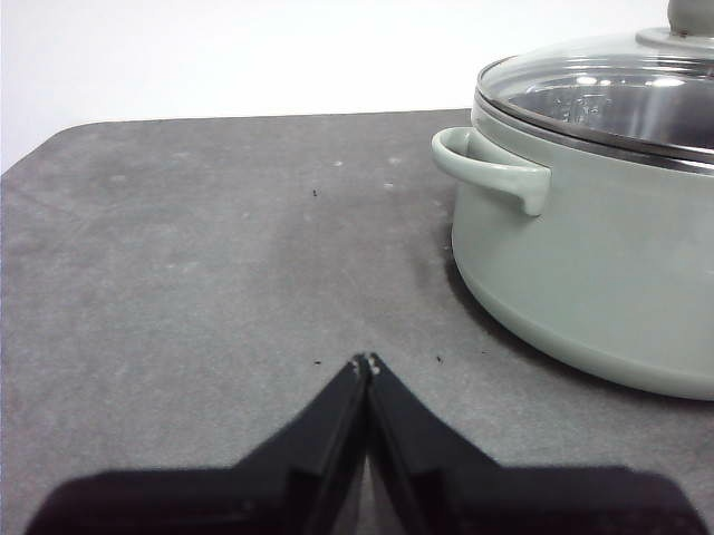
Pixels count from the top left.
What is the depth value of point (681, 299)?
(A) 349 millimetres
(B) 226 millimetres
B
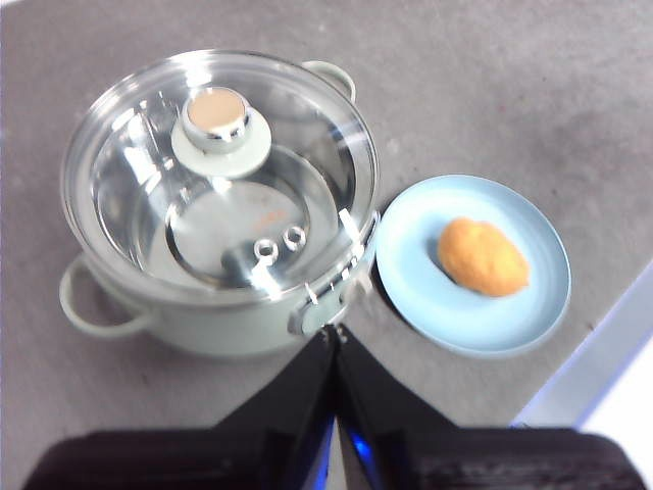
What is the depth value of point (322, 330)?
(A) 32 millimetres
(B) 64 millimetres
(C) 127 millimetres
C
